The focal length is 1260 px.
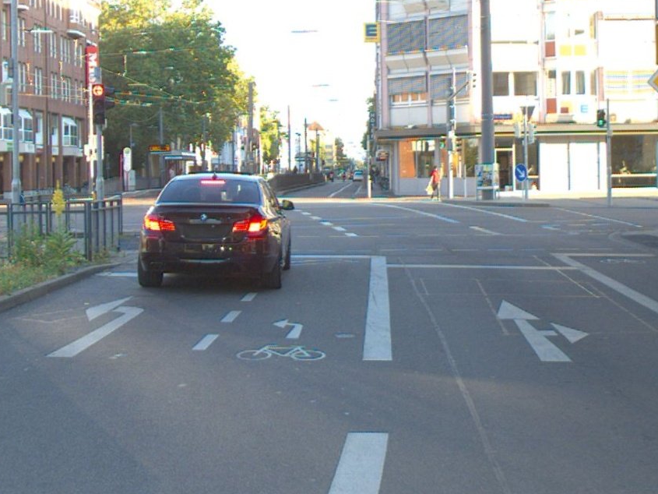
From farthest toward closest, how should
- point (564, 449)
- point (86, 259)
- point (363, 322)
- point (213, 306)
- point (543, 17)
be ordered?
point (543, 17) → point (86, 259) → point (213, 306) → point (363, 322) → point (564, 449)

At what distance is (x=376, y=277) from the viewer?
1833cm

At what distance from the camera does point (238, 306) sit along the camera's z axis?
14904 mm

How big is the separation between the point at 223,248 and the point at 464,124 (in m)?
55.0

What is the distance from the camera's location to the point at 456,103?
70089mm

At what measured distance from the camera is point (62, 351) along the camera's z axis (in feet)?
37.1

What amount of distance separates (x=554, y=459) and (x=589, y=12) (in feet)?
213

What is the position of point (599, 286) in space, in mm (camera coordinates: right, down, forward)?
(3790, 524, 17514)

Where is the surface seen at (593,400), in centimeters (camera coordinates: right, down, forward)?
(189, 104, 897)

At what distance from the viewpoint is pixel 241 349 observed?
1139 cm

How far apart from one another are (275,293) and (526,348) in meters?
5.44

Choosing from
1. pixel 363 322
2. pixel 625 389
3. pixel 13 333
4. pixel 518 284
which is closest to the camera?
pixel 625 389

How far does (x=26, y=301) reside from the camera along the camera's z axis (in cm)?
1489

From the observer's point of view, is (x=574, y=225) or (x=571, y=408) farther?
(x=574, y=225)

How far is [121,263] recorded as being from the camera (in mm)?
20373

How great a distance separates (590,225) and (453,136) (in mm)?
34297

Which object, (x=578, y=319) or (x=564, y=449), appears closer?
(x=564, y=449)

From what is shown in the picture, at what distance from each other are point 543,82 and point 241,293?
2198 inches

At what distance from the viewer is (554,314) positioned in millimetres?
14205

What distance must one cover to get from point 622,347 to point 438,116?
6019cm

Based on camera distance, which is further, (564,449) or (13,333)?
(13,333)

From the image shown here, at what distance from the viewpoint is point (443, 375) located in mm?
9923

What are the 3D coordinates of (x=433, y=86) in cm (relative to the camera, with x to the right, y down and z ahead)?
(593, -868, 7103)
